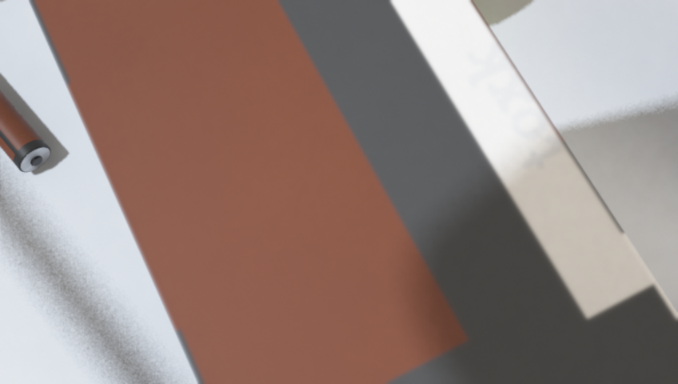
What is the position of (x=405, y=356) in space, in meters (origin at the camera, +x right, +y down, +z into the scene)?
(0.008, 0.021, 0.112)

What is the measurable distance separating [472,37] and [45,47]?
28.4 centimetres

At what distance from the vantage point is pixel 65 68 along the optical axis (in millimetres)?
128

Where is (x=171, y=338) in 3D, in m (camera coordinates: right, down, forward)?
(-0.062, 0.054, 0.327)

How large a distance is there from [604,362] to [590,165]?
24.9cm

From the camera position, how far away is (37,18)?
5.17 inches

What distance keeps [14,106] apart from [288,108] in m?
0.261

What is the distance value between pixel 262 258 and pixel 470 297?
0.028m

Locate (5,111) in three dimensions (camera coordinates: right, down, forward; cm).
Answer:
(-13.1, -3.2, 34.6)

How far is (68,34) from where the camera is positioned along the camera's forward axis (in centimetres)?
13.0

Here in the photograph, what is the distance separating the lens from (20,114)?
1.150ft

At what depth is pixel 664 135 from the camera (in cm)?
35.3

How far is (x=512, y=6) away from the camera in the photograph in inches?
14.79

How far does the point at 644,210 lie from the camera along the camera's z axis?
1.123ft

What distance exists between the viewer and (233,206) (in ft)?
0.393

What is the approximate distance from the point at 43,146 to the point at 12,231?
0.035 metres

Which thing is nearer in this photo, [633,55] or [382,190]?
[382,190]

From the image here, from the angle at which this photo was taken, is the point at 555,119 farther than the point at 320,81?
Yes

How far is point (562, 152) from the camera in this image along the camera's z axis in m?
0.122
